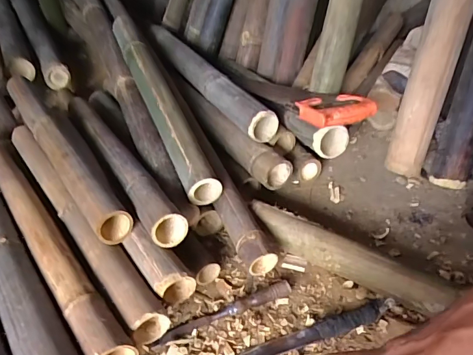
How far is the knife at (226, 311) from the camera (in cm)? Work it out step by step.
Opposite edges: (151, 343), (291, 288)
Physical size across the line of sight ≈ 24.5 cm
Size in pixels = sqrt((291 - 151)^2 + (343 - 288)^2) = 150 px
Focal length ≈ 410 px
Depth = focal length * physical size / size in pixels = 410 * 24.5 / 150 = 67.0 cm
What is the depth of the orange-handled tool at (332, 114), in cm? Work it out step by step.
Opposite edges: (298, 115), (377, 106)
Physical size across the line of sight ≈ 14.6 cm
Size in pixels = sqrt((377 - 298)^2 + (115 - 106)^2) = 80 px
Depth = focal length * physical size / size in pixels = 410 * 14.6 / 80 = 74.8 cm
